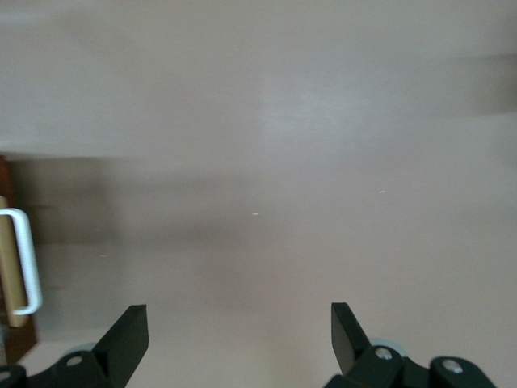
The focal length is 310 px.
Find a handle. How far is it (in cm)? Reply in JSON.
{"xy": [20, 220], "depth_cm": 45.8}
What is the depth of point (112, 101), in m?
0.57
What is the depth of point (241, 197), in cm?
60.1
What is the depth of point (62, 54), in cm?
55.7
